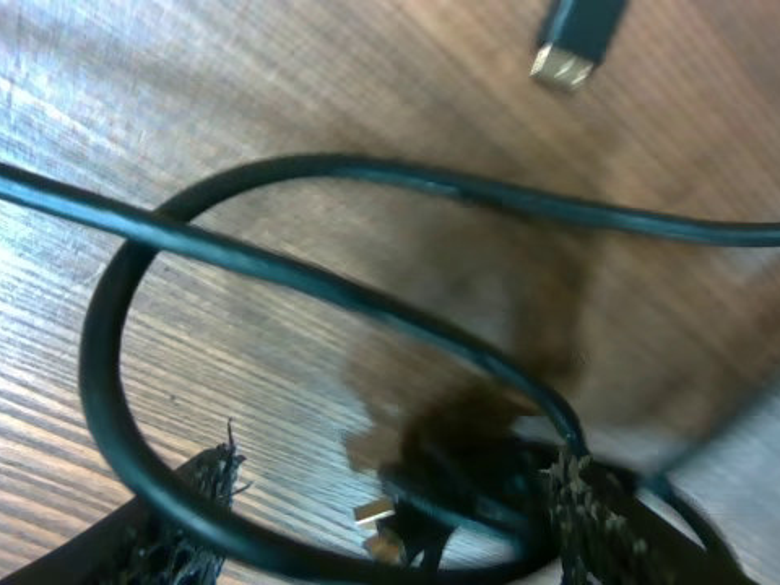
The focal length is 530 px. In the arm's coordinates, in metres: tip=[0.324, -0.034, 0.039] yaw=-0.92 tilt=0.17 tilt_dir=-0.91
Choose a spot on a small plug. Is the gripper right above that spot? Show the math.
Small plug: at (580, 23)
Going straight down, the gripper lands at: (363, 332)
Offset right in the image ≈ 0.049 m
Offset up in the image ≈ 0.076 m
Image right, in the arm's axes = (cos(yaw), sin(yaw)) = (cos(-0.92), sin(-0.92)) = (0.606, -0.796)
Image up, in the arm's axes = (-sin(yaw), cos(yaw)) = (0.796, 0.606)
Move = offset right × image right + offset up × image up = 0.049 × (0.606, -0.796) + 0.076 × (0.796, 0.606) = (0.090, 0.007) m
Target = tip + move = (0.324, -0.034) + (0.090, 0.007) = (0.414, -0.027) m
Length of the move = √(0.090² + 0.007²) = 0.090 m
Lined up (within 0.02 m)? 0.090 ≥ 0.02, so no
